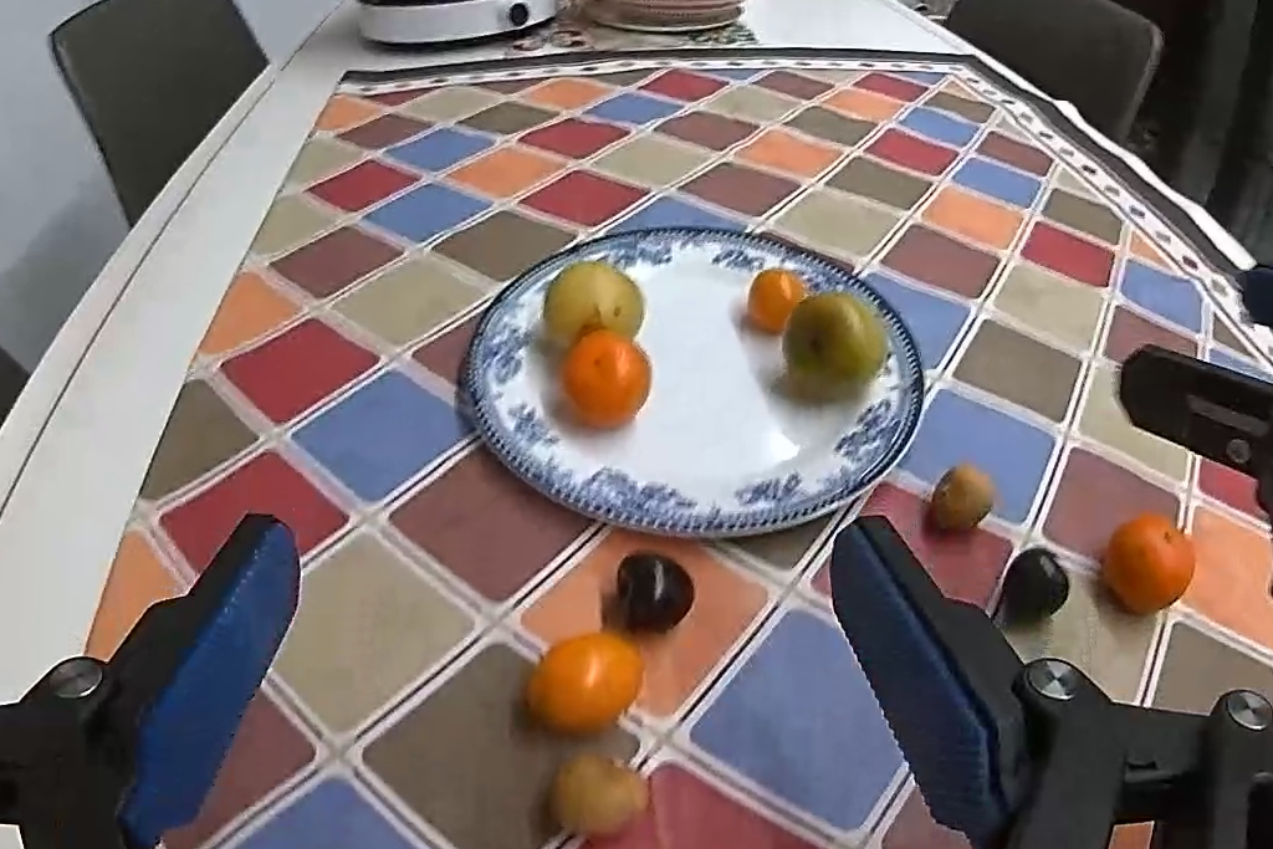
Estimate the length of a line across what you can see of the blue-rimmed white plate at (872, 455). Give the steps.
True size ≈ 21.9 cm
Edges: (458, 382), (926, 382)
Size in pixels = 926 - 458 = 468 px
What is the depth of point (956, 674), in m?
0.072
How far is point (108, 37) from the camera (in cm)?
73.6
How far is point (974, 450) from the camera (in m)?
0.309
